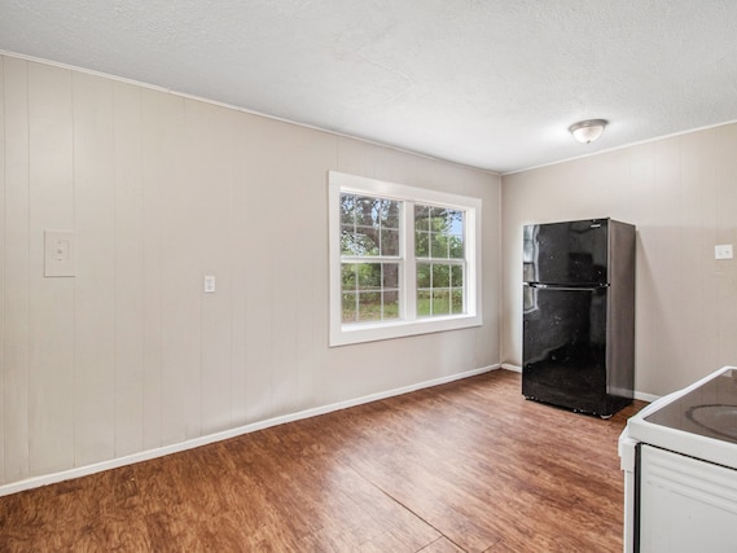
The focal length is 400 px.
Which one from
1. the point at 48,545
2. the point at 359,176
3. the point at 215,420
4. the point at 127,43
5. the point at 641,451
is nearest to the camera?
the point at 641,451

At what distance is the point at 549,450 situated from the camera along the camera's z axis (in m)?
2.64

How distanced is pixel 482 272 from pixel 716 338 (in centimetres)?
216

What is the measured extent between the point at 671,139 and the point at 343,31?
3.12 m

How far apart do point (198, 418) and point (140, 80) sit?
223 cm

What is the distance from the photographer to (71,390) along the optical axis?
2352mm

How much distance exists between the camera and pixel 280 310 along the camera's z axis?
312cm

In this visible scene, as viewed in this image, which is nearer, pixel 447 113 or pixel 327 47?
pixel 327 47

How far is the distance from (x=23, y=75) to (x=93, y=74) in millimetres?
324

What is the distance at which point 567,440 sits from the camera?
9.09 ft

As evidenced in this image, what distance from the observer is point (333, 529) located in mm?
1859

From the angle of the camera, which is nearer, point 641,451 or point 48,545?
point 641,451

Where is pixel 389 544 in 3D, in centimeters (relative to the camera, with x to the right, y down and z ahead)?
(9, 118, 174)

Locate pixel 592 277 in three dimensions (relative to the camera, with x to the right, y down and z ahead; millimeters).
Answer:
(1869, 10, 3218)

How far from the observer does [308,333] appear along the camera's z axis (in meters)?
3.26

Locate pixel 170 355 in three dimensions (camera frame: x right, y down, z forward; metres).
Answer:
(-1.30, 0.52, 2.66)

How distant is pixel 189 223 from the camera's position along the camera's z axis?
8.98ft

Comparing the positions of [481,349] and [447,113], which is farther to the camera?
[481,349]

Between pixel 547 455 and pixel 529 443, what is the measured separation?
0.19 m

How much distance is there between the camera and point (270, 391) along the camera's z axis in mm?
3069

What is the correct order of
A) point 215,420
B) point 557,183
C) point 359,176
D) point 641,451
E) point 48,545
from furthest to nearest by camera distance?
point 557,183, point 359,176, point 215,420, point 48,545, point 641,451

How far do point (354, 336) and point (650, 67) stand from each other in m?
2.80

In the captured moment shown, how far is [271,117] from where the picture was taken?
3066 mm
